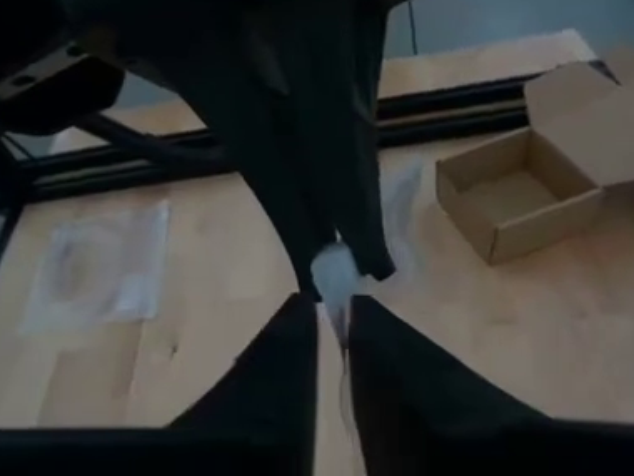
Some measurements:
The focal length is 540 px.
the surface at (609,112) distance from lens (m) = 0.532
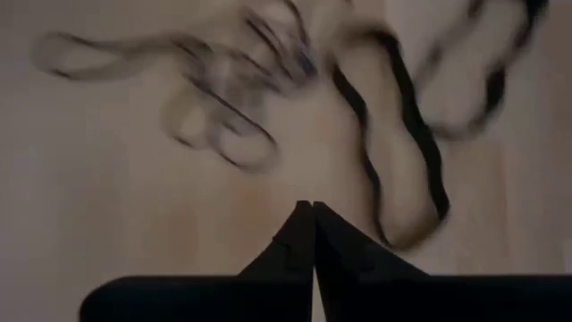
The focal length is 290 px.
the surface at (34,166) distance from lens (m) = 0.168
